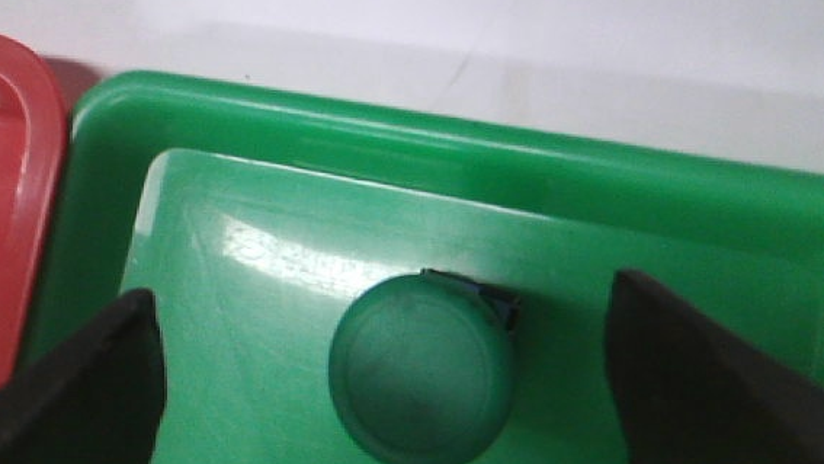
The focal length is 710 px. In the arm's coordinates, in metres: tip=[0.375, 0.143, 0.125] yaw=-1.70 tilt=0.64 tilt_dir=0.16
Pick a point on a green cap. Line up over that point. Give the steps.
Green cap: pixel (425, 371)
Going straight down, the gripper lands at: (427, 332)
Error right in the picture ≈ -0.001 m
Error up in the picture ≈ -0.007 m
Picture right, in the arm's axes = (cos(yaw), sin(yaw)) = (cos(-1.70), sin(-1.70)) = (-0.129, -0.992)
Picture up, in the arm's axes = (-sin(yaw), cos(yaw)) = (0.992, -0.129)
Move = error right · picture right + error up · picture up = -0.001 · (-0.129, -0.992) + (-0.007) · (0.992, -0.129) = (-0.007, 0.002) m
Target = tip + move = (0.375, 0.143) + (-0.007, 0.002) = (0.368, 0.145) m
Length of the move = √((-0.007)² + 0.002²) = 0.007 m
Lined up to begin with (within 0.02 m)? 0.007 < 0.02, so yes
